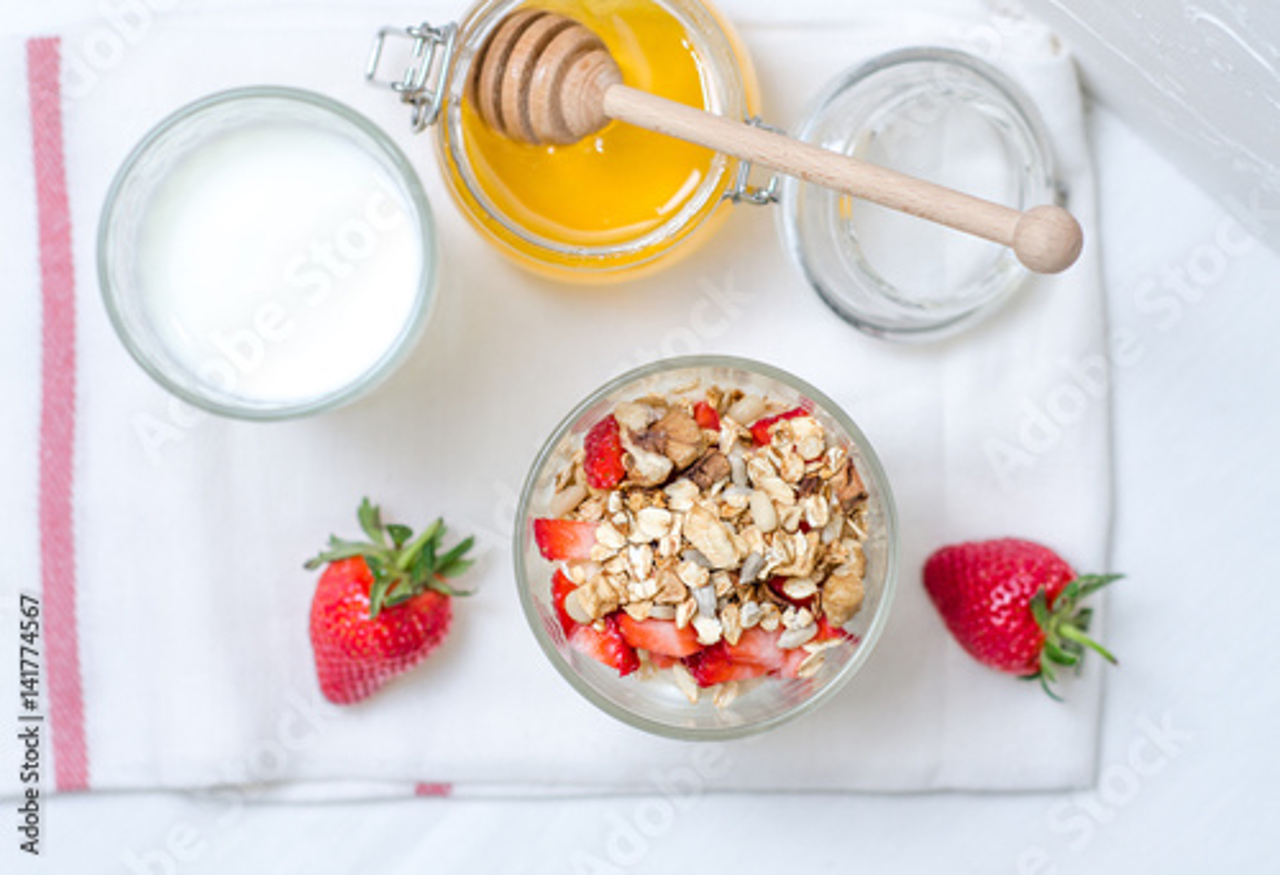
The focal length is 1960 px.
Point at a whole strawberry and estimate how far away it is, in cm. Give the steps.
Position in the image: (380, 605)
Edge pixels: (328, 699), (436, 520)
Apparent size = √((436 − 328)² + (699 − 520)²) = 209 px
True size ≈ 5.2 cm
Depth = focal length × true size ÷ apparent size = 1960 × 5.2 ÷ 209 = 48.8 cm
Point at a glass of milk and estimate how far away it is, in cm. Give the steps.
Position in the image: (267, 254)
Edge pixels: (106, 208), (431, 300)
Apparent size = √((431 − 106)² + (300 − 208)²) = 338 px
True size ≈ 8.4 cm
Depth = focal length × true size ÷ apparent size = 1960 × 8.4 ÷ 338 = 48.7 cm
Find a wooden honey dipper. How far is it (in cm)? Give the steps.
Position in the image: (592, 93)
Edge pixels: (480, 57), (1079, 252)
Apparent size = √((1079 − 480)² + (252 − 57)²) = 630 px
True size ≈ 14.7 cm
Depth = focal length × true size ÷ apparent size = 1960 × 14.7 ÷ 630 = 45.7 cm
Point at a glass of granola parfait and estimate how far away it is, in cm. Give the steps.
Position in the image: (705, 546)
Edge pixels: (520, 571), (894, 525)
Apparent size = √((894 − 520)² + (571 − 525)²) = 377 px
True size ≈ 8.7 cm
Depth = focal length × true size ÷ apparent size = 1960 × 8.7 ÷ 377 = 45.2 cm
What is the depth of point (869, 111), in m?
0.506
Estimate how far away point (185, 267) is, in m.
0.490
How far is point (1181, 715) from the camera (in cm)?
52.2
